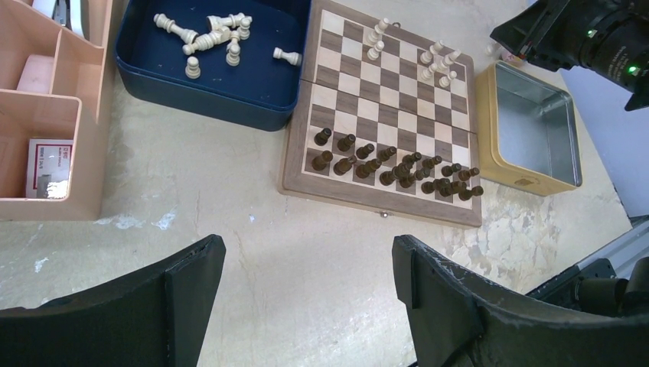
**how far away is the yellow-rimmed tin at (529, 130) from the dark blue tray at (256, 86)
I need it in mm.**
487

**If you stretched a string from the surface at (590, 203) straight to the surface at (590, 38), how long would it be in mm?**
407

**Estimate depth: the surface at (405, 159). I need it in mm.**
435

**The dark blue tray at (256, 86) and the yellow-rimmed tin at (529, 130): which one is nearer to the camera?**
dark blue tray

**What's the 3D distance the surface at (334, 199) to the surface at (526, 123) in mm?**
425

